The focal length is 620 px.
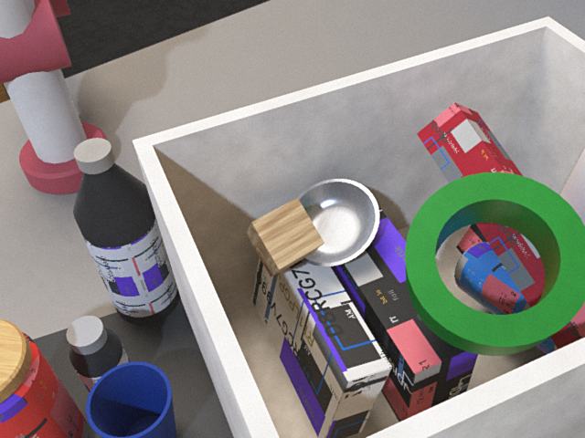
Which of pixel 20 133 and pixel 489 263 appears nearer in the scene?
pixel 489 263

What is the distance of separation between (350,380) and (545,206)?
0.186 m

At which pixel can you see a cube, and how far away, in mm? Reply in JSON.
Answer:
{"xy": [283, 236], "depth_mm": 487}

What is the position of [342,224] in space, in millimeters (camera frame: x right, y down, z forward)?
(45, 5, 551)

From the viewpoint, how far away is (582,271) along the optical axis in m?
0.378

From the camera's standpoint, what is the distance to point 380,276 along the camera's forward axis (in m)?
0.523

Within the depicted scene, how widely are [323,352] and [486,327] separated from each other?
152 millimetres

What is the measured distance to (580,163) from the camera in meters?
0.444

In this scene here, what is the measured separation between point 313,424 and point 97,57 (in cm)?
235.3

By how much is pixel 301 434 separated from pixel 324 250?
0.534 ft

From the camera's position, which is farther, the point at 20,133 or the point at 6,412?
the point at 20,133

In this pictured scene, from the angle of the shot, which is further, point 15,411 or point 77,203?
point 77,203

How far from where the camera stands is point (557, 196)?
0.395 metres

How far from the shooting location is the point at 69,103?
72.3 centimetres

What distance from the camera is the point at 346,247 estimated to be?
539 mm

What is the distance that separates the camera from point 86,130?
2.607 ft

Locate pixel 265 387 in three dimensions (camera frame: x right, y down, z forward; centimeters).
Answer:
(-2.5, 15.6, 57.1)

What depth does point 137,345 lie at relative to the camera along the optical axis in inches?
24.07
